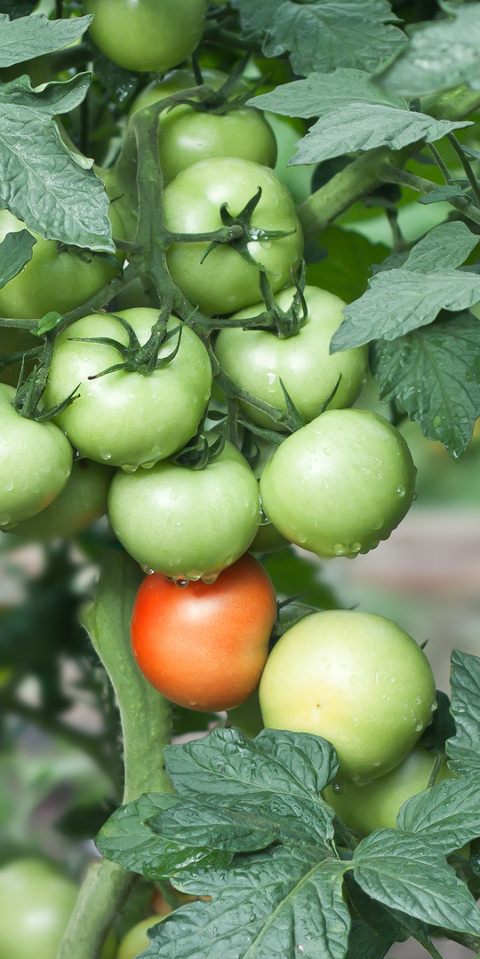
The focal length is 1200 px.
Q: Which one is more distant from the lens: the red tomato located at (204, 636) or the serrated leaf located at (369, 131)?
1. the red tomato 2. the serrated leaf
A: 1.
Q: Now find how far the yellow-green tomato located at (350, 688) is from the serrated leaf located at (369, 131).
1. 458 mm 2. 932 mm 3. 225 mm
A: 3.
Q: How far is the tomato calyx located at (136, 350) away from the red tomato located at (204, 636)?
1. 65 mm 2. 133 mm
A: 2.
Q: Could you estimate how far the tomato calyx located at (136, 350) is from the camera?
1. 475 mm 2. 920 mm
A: 1.
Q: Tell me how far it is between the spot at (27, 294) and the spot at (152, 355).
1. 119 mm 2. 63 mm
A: 2.
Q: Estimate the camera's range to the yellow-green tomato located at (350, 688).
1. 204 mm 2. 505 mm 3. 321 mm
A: 2.
